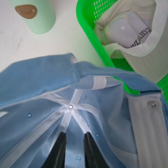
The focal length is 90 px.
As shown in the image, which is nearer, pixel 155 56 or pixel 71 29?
pixel 155 56

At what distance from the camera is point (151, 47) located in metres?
0.269

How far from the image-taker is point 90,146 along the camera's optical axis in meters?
0.075

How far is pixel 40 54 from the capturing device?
31.0 centimetres

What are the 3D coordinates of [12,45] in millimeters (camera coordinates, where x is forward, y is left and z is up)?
(318, 264, 135)

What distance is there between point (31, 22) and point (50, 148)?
319 millimetres

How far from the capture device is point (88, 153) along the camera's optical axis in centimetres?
7.3

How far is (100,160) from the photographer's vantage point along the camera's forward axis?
0.206 feet

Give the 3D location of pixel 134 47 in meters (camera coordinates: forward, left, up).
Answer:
(0.258, -0.126, 0.087)

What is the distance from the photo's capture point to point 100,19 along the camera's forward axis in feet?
0.952

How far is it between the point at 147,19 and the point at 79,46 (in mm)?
203

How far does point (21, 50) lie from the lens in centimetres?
31.4

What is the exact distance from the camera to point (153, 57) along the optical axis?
0.271m

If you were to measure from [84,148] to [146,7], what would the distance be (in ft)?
1.207

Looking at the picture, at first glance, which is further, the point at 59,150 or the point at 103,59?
the point at 103,59

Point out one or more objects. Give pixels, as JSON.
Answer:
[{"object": "crown", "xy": [39, 116]}]

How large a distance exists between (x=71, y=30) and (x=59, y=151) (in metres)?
0.336

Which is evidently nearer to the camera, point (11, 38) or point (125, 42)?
point (125, 42)
